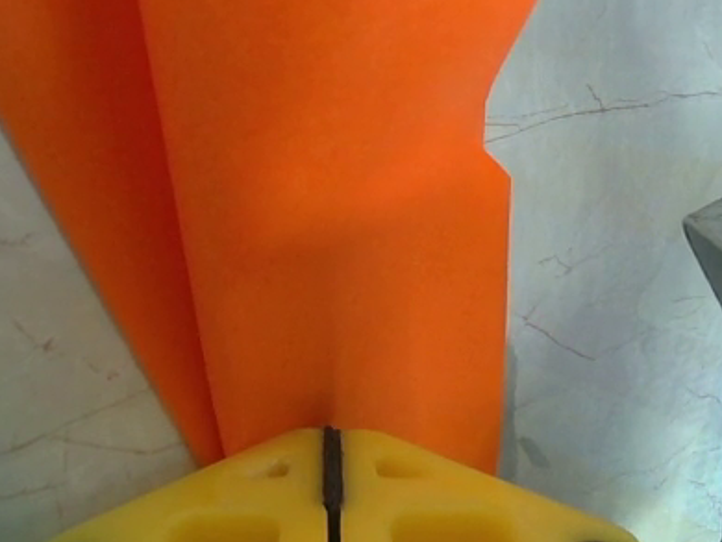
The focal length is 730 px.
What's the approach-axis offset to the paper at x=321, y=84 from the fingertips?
12 mm

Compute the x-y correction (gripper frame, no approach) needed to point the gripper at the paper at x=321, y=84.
left: 1 mm, up: 47 mm

